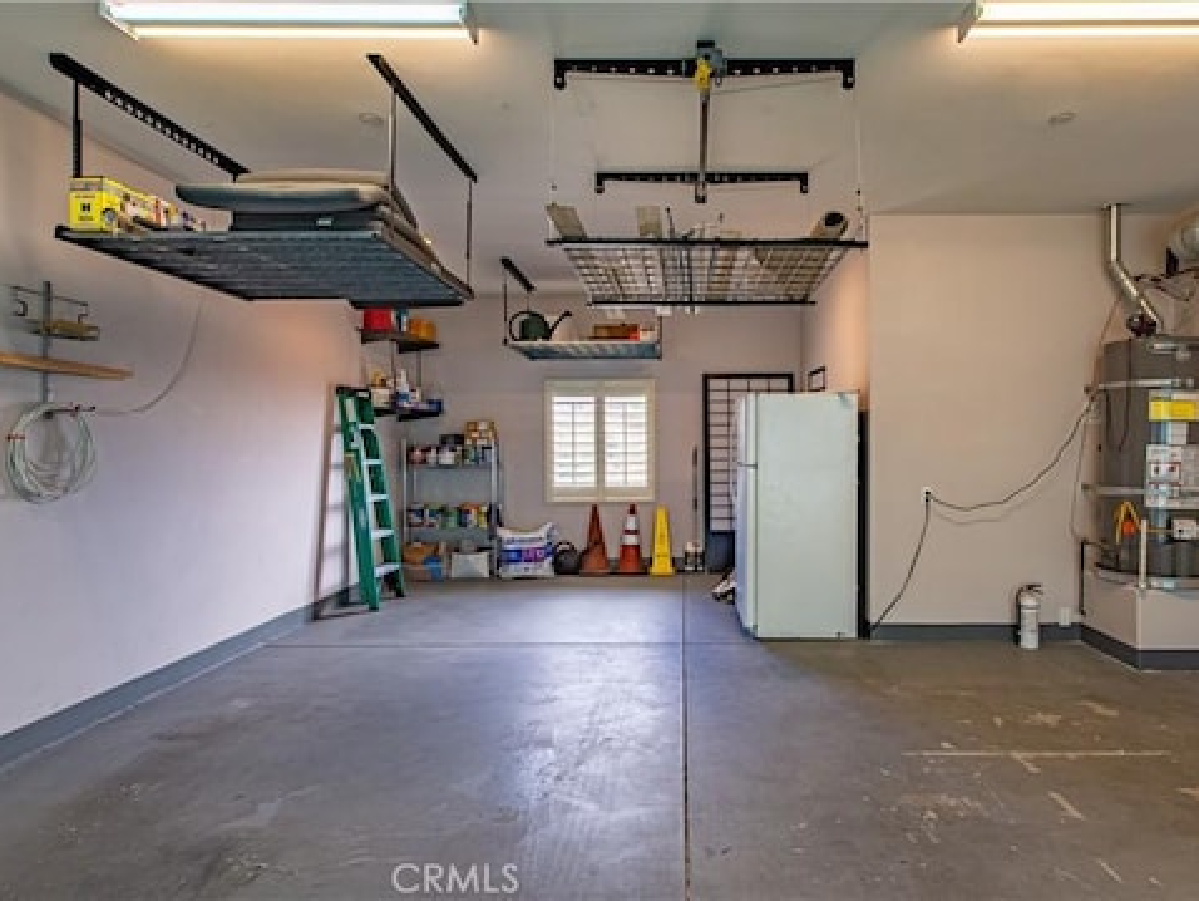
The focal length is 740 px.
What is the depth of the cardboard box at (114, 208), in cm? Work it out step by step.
Edges: (66, 203), (164, 208)
True span ≈ 36.2 cm
Apparent span = sqrt((164 - 66)^2 + (208 - 203)^2) = 98 px
Depth = focal length * true span / apparent span = 740 * 36.2 / 98 = 273.3 cm
